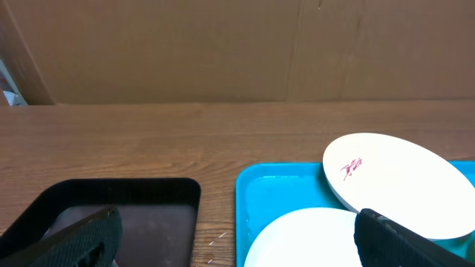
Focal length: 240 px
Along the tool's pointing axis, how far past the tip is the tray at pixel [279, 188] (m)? 0.202 m from the fingertips.
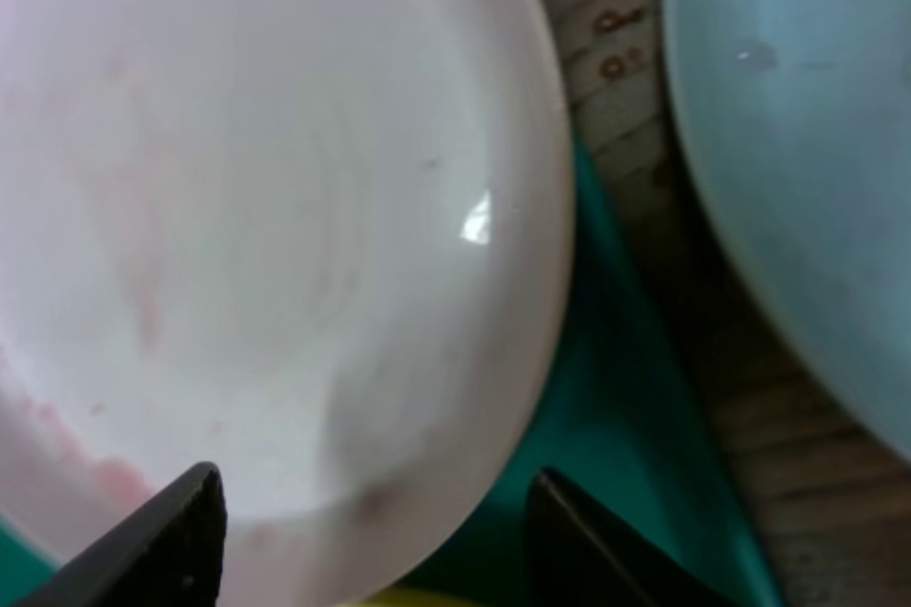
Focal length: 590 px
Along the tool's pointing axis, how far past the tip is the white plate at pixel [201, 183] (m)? 0.072 m from the fingertips.
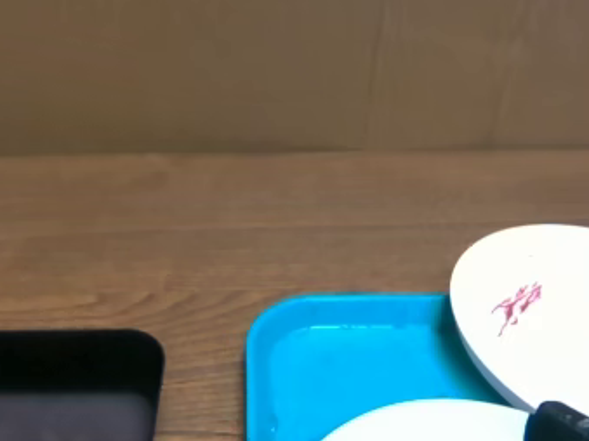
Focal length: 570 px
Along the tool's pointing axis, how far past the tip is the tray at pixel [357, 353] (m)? 0.204 m from the fingertips.
